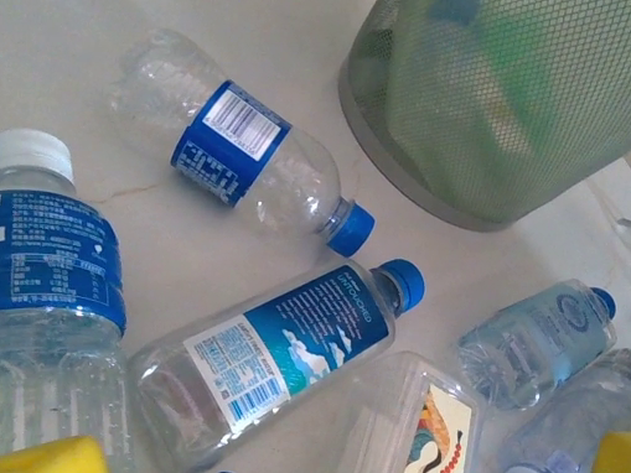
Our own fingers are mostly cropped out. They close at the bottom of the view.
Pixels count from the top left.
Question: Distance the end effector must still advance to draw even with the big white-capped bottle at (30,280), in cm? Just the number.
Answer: 7.0

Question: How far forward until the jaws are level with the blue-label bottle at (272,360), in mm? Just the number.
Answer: 95

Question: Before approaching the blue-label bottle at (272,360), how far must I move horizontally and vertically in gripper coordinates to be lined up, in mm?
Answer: 30 left, 44 down

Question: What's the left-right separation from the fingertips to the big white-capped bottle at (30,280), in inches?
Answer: 4.0 left

